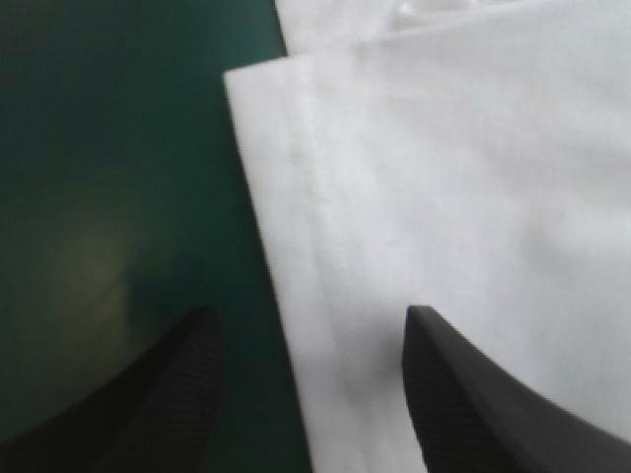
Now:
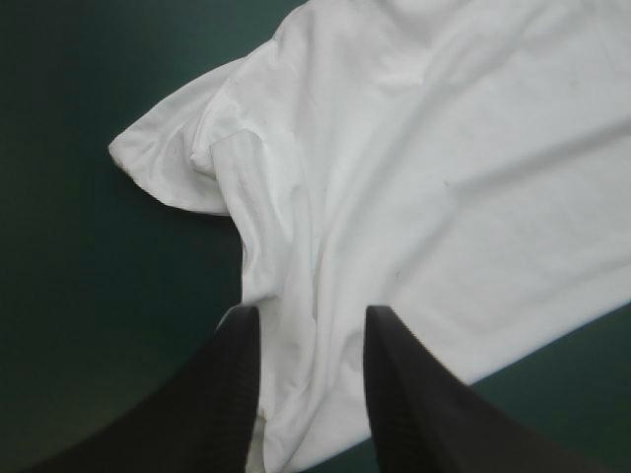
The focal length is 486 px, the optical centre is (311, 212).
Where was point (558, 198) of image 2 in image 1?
out of view
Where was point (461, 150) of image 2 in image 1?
out of view
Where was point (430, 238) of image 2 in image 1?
out of view
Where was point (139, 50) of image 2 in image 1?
out of view
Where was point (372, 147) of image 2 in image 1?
out of view
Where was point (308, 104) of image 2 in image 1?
out of view
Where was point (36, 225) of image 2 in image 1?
[14, 88]
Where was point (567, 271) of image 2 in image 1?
out of view
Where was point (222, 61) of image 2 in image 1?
out of view
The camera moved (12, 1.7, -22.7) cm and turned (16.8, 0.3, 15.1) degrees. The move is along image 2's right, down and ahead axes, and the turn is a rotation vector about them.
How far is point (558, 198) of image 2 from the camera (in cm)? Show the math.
Same point in image 1: out of view, so can't triangulate
Depth by eye ≈ 36.7 cm
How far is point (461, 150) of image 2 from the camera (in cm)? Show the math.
Same point in image 1: out of view, so can't triangulate
Depth by eye ≈ 37.2 cm
